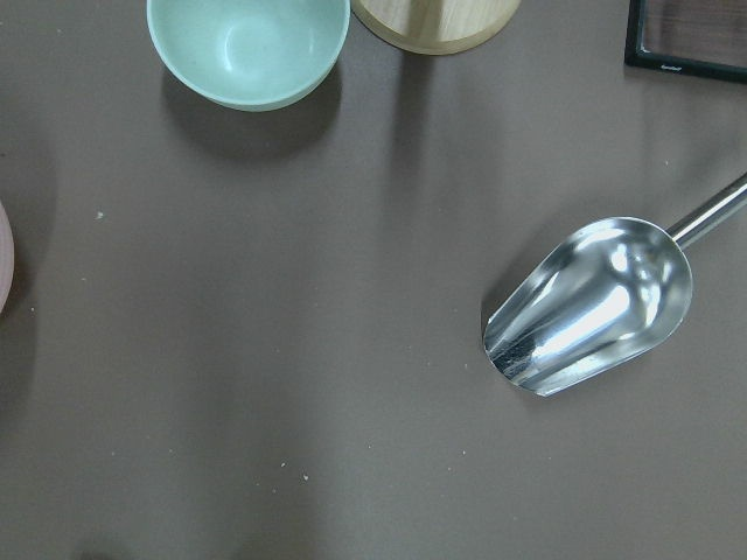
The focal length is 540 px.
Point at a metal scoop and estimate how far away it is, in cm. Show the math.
Location: (605, 298)
Edges: (596, 222), (655, 345)
Size in the image = √((655 - 596)² + (345 - 222)²) = 136 px
Actual size ≈ 9.5 cm
Depth = focal length · actual size / size in the image = 540 · 9.5 / 136 = 37.7 cm
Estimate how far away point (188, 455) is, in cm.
39.0
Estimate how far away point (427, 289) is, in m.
0.406
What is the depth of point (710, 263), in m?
0.417
